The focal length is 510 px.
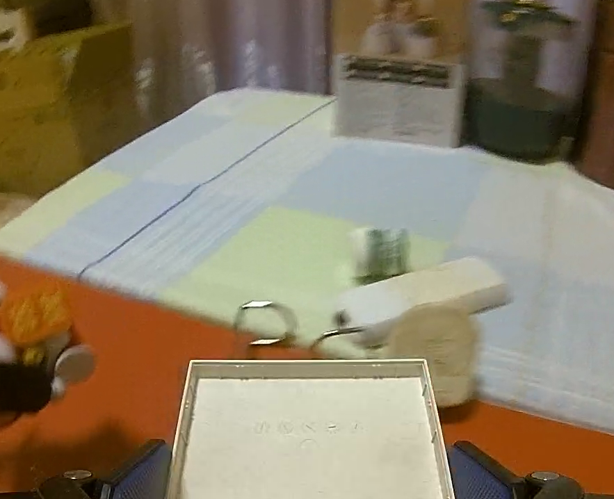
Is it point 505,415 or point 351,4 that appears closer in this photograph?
point 505,415

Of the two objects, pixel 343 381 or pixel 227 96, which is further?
pixel 227 96

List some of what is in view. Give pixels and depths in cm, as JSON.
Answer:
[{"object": "shallow white tray", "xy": [312, 453], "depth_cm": 13.7}]

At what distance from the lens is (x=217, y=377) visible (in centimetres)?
16.2

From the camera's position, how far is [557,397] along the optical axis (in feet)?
0.802

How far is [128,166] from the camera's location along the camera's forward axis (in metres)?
0.504

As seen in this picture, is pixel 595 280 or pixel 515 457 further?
pixel 595 280

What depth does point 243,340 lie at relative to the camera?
11.44 inches

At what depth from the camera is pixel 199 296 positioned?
0.323 m

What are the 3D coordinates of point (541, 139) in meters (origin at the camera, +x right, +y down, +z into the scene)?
(0.241, -0.121, 0.498)

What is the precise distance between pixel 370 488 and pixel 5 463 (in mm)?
189

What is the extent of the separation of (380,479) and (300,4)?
1511mm

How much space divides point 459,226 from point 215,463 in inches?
12.17

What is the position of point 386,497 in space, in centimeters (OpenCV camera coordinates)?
(2.1, 6.4, 12.5)

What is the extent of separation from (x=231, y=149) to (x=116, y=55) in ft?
2.535

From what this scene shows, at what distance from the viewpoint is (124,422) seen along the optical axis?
23.8 centimetres

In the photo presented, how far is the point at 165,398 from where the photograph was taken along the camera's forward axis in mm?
253

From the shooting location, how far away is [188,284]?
0.335m
